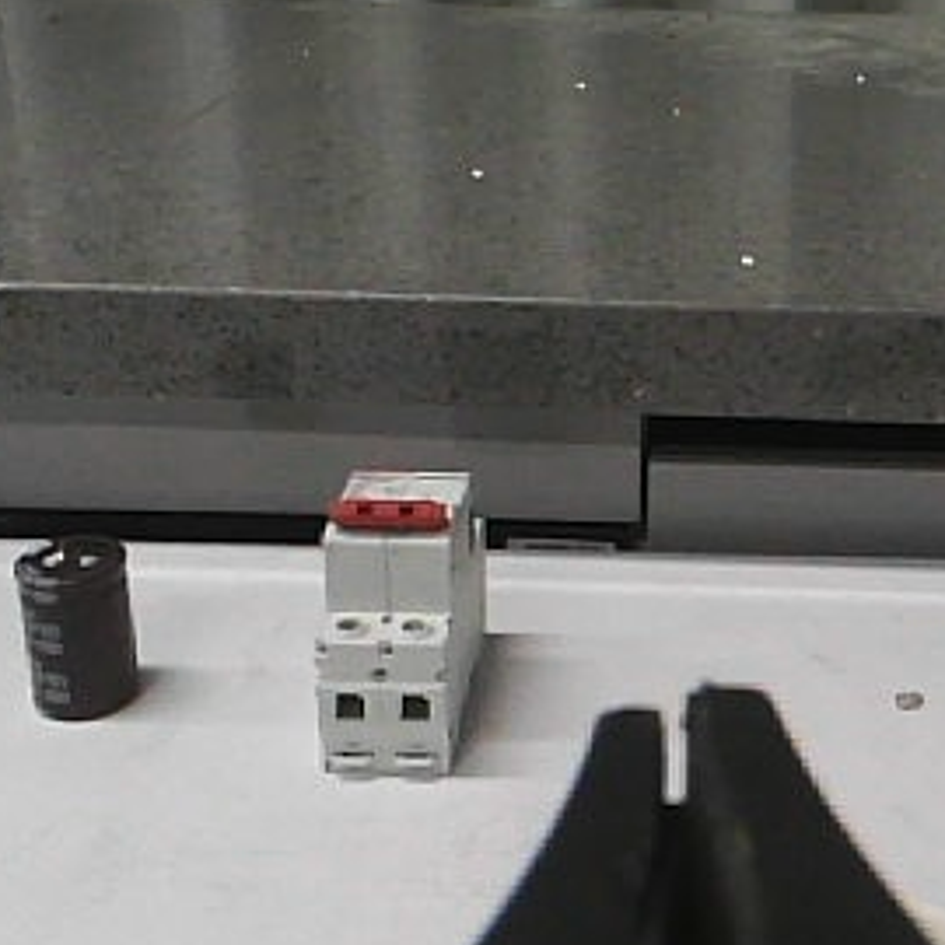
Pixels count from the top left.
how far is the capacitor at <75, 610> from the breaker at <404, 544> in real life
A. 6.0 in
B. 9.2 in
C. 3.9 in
C
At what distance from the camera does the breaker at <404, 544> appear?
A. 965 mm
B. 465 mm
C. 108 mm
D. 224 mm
B
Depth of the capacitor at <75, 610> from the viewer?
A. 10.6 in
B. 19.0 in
B
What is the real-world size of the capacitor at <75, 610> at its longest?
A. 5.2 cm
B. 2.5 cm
A
